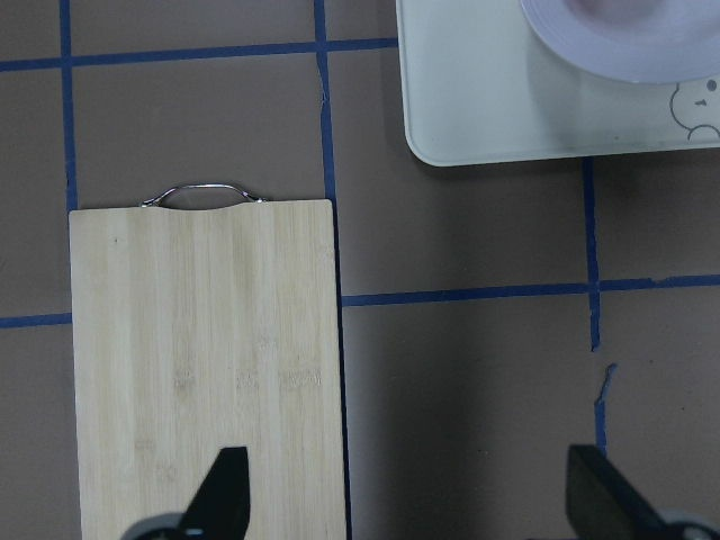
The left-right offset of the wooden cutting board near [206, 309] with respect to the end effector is 157 millimetres left.
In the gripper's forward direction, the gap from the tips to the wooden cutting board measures 312 millimetres.
